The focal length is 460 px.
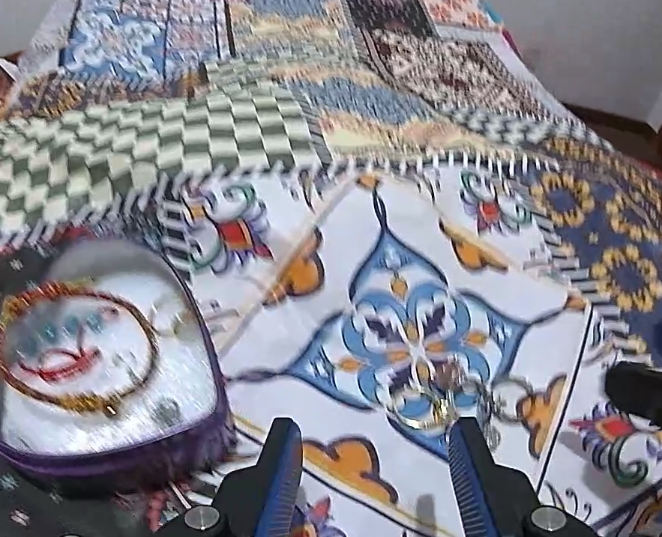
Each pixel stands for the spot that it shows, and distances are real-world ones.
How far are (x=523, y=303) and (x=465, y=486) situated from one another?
14.3 cm

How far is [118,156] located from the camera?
233 mm

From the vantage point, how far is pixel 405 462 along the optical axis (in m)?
0.163

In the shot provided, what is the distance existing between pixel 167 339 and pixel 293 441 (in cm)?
7.6

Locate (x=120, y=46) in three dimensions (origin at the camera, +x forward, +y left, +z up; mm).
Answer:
(459, 252, 266)

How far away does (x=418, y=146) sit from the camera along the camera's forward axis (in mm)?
271

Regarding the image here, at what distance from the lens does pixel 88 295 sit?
0.168 m

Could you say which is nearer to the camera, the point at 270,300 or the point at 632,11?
the point at 270,300

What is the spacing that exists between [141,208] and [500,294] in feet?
0.613

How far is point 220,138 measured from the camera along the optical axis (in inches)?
9.70

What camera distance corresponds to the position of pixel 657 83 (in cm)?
169.7

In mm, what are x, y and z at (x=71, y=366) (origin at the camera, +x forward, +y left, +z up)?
(149, 97, -34)

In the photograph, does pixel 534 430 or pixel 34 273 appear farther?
pixel 34 273

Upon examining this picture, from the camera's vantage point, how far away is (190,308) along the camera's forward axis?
169 mm

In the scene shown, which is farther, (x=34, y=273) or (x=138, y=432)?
(x=34, y=273)

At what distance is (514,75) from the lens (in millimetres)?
612

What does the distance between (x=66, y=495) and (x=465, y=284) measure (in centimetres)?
20.0

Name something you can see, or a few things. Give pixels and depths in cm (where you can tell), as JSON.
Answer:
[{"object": "beaded bracelet", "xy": [76, 350]}, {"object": "bed", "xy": [638, 252], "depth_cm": 21.7}]
